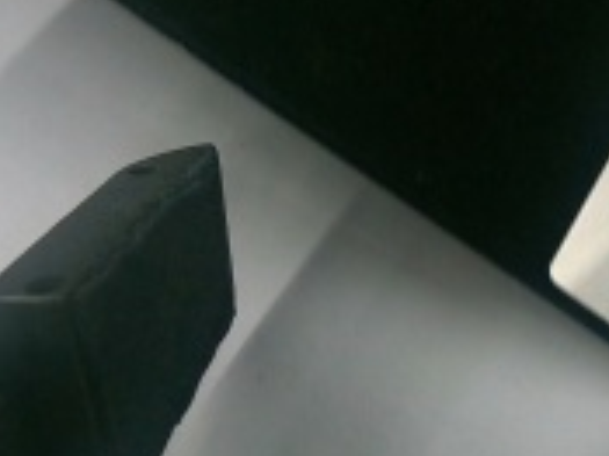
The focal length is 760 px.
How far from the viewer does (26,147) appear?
0.437 ft

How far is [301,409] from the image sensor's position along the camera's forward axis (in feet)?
0.345

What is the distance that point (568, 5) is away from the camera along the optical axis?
11.8cm

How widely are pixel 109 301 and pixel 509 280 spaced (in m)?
0.058

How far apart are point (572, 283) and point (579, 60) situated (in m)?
0.036

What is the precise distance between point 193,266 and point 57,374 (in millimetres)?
23

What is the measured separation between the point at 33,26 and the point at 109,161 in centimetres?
3.4

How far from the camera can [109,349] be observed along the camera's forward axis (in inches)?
2.83

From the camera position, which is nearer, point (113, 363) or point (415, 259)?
point (113, 363)

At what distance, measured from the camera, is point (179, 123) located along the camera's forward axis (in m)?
0.129

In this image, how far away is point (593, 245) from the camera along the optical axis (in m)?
0.106

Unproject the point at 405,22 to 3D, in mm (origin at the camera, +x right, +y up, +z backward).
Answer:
(17, 33, -122)

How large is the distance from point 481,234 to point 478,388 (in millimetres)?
23

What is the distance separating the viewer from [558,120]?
4.26 inches

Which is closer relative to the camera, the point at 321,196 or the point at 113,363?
the point at 113,363

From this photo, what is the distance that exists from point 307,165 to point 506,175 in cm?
3.2

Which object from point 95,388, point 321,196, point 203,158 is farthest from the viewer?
point 321,196

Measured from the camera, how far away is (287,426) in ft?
0.343

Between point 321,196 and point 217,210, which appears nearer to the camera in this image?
point 217,210

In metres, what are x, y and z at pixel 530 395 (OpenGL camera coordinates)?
(0.031, -0.023, -0.099)

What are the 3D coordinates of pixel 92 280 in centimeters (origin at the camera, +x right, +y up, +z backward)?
(-1.8, -0.5, -7.0)

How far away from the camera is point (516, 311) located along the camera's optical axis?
0.104 metres

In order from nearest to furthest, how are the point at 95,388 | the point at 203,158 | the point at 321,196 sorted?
the point at 95,388 < the point at 203,158 < the point at 321,196
